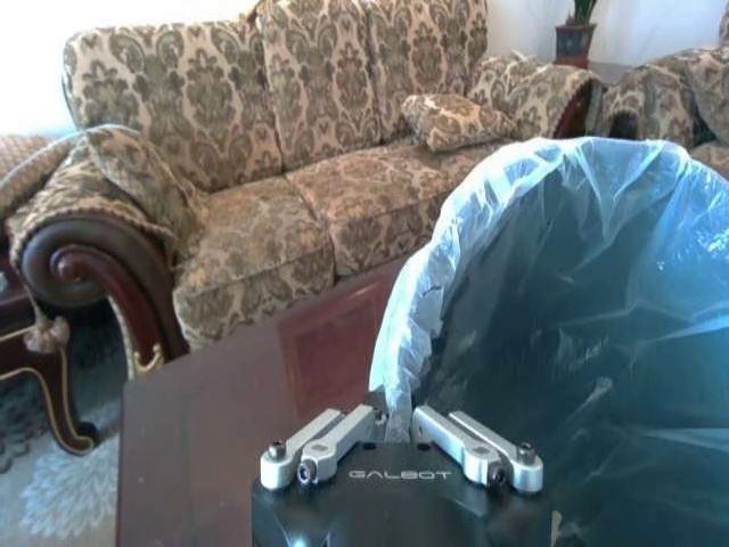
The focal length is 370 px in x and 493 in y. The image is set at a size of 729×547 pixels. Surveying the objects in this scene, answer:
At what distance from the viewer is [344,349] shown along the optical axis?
0.760m

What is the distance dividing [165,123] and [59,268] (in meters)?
0.659

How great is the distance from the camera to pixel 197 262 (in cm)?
117.5

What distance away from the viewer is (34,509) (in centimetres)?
112.7

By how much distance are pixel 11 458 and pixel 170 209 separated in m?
0.863

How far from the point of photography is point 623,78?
1.622m

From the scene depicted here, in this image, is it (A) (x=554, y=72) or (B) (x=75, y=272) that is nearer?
(B) (x=75, y=272)

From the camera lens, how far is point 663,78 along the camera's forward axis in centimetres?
154.5

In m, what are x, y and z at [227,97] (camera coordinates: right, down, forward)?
(-0.599, -0.569, 1.545)

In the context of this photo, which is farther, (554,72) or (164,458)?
(554,72)

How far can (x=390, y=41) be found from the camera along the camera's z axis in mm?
1823

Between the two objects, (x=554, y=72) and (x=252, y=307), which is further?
(x=554, y=72)

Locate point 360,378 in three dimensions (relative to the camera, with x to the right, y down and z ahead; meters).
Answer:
(-0.018, 0.140, 0.689)

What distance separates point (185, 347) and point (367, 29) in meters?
1.354

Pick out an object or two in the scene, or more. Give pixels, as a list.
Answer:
- trash bin (548, 285)

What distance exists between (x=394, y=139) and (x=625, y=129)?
3.437 feet

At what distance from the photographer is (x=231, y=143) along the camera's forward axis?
157.3cm

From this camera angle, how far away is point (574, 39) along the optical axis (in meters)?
2.518
